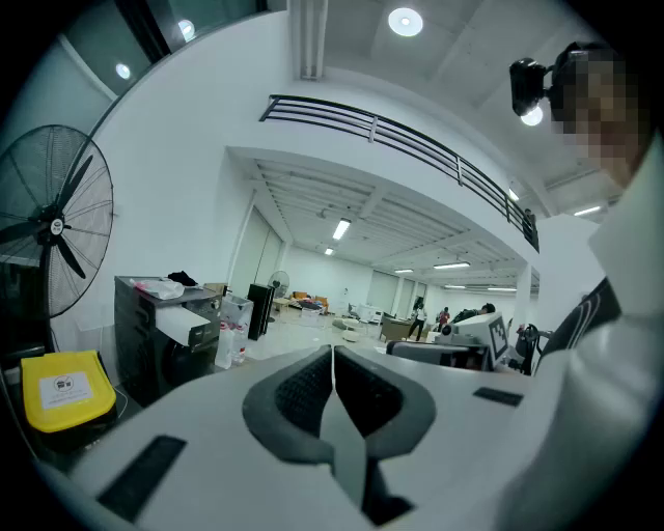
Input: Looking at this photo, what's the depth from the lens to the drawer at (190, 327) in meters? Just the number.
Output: 0.49
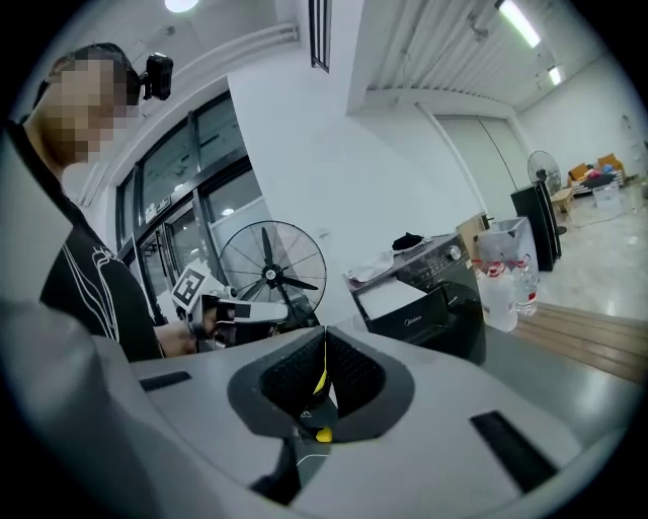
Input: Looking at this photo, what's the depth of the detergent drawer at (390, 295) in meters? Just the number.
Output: 0.49
